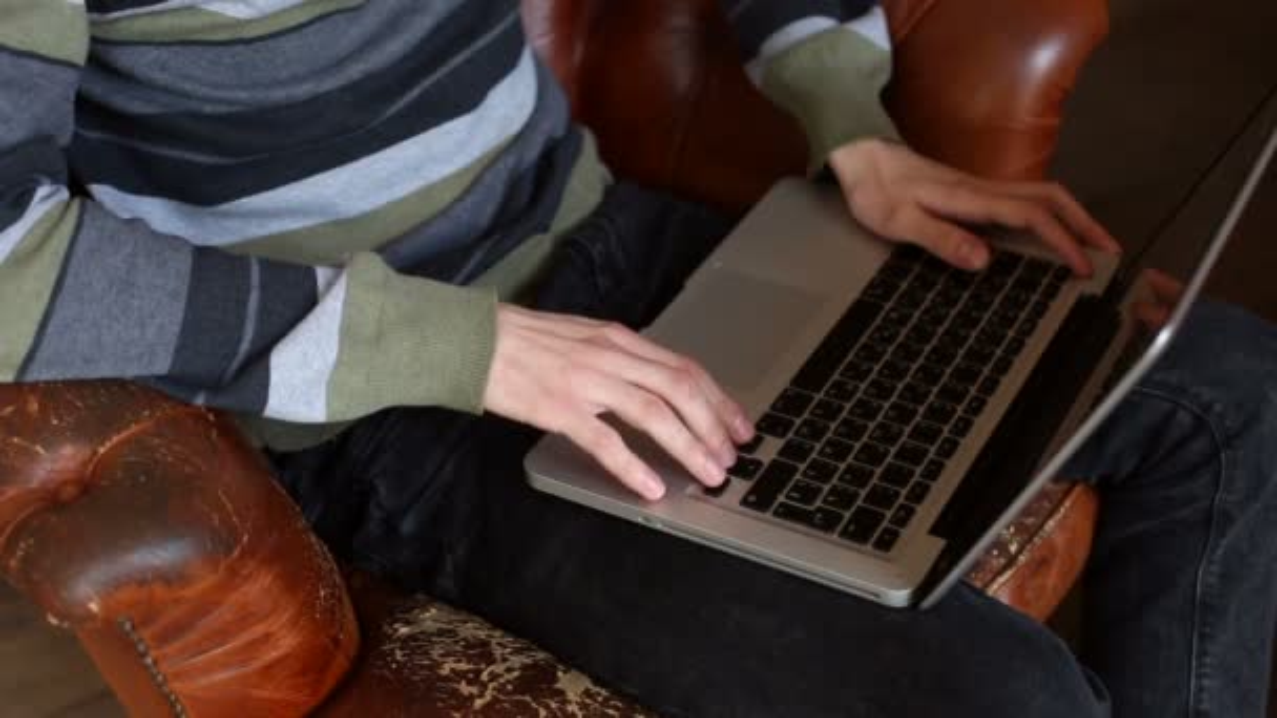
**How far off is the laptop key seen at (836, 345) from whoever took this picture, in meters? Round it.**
1.63

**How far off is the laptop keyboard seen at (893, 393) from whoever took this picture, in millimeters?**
1584

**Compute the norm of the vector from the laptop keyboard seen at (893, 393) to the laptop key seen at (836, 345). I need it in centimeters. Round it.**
6

